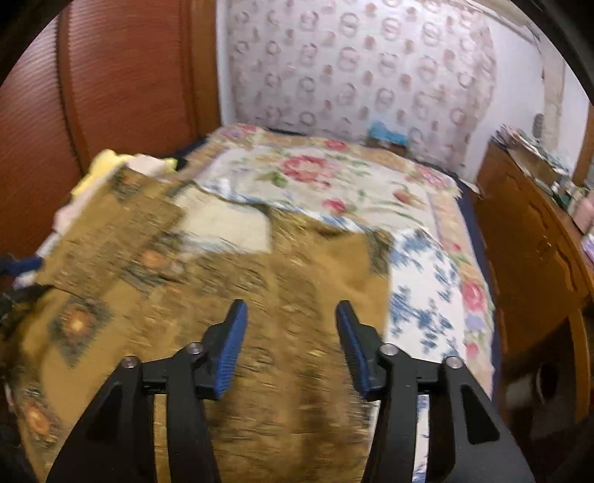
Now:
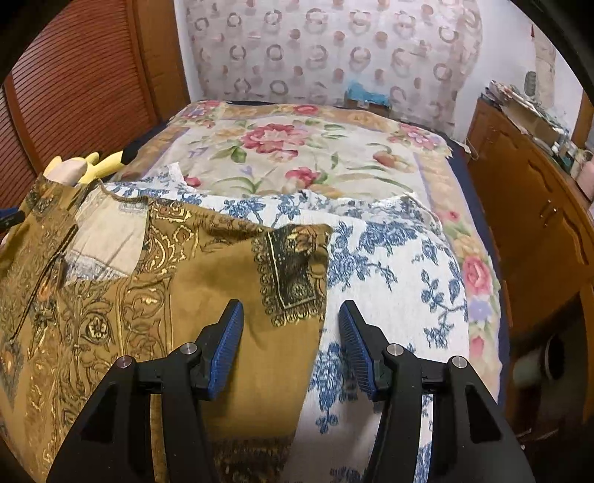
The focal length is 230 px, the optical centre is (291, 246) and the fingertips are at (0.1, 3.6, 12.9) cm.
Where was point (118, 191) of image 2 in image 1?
[220, 194]
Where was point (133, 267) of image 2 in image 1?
[268, 247]
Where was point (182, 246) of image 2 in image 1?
[300, 238]
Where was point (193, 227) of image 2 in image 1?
[306, 228]
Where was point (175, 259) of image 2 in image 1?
[298, 245]
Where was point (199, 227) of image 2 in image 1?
[311, 229]
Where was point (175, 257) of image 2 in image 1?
[297, 244]
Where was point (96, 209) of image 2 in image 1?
[200, 204]
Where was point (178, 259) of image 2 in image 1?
[300, 245]
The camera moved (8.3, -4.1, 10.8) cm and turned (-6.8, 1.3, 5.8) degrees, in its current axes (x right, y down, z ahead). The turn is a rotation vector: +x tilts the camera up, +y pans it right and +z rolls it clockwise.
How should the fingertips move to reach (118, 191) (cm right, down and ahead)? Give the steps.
In image 1: (220, 194)
Lens distortion: too large to triangulate
Estimated depth ≈ 21.0 cm
Right of the camera ≈ -20.6 cm
Down from the camera ≈ -6.5 cm
From the fingertips = (right, down, depth) - fingertips = (-20.6, -6.5, 21.0) - (0.1, 3.6, 12.9) = (-20.7, -10.1, 8.1) cm
Would closing now pinch that exact spot? no
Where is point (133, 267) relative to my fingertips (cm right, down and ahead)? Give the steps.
In image 1: (268, 247)
Lens distortion: too large to triangulate
Estimated depth ≈ 14.3 cm
Right of the camera ≈ -11.9 cm
Down from the camera ≈ 1.6 cm
From the fingertips = (right, down, depth) - fingertips = (-11.9, 1.6, 14.3) - (0.1, 3.6, 12.9) = (-12.0, -2.0, 1.4) cm
Would closing now pinch that exact spot? no
